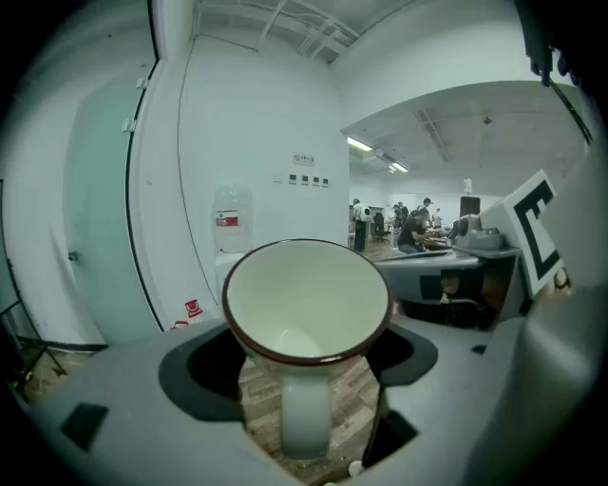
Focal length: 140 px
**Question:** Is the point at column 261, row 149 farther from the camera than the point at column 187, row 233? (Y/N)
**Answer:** Y

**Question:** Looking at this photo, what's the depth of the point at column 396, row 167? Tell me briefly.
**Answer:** Its depth is about 180.4 inches.

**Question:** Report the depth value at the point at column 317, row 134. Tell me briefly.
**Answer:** Approximately 53.9 inches.

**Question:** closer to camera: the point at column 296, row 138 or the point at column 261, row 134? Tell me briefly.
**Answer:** I'd say the point at column 261, row 134.

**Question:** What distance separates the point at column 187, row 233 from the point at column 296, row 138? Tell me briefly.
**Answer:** It comes to 51.8 inches.

